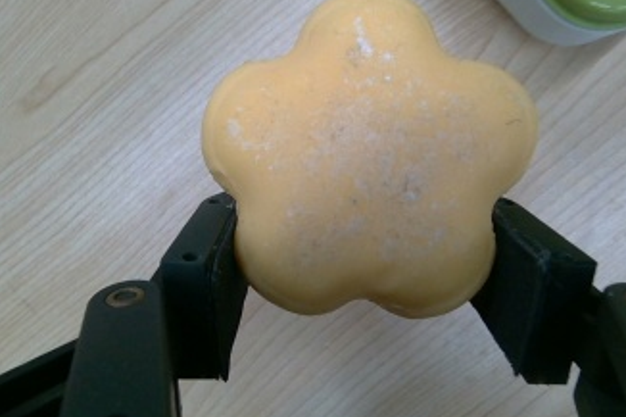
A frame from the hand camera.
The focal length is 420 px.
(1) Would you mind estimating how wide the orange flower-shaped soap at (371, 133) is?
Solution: 6.1 centimetres.
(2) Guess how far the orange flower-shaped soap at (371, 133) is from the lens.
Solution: 7.2 centimetres.
